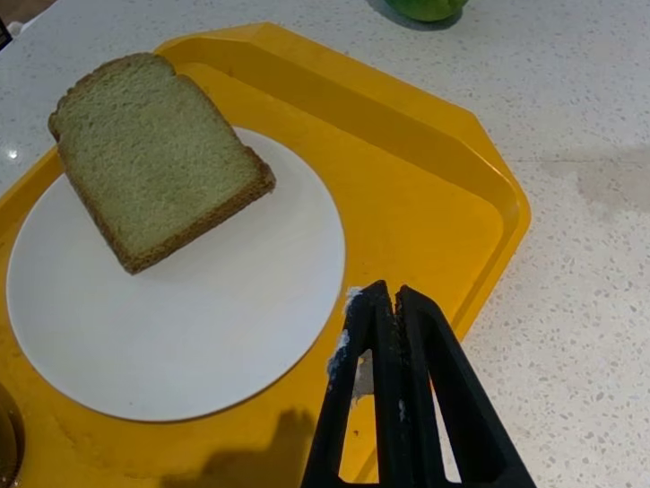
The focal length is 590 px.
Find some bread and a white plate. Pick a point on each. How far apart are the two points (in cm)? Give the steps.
Bread: pixel (154, 155), depth ≈ 35.8 cm
White plate: pixel (195, 340), depth ≈ 34.1 cm
Offset in the image plane ≈ 11.6 cm
Depth offset = 35.8 − 34.1 = 1.7 cm
Total distance = √(offset in the image plane² + depth offset²) = √(11.6² + 1.7²) = 11.7 cm
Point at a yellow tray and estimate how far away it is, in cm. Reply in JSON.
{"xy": [410, 179], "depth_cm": 39.3}
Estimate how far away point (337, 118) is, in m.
0.408
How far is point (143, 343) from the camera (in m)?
0.341
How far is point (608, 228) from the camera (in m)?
0.378
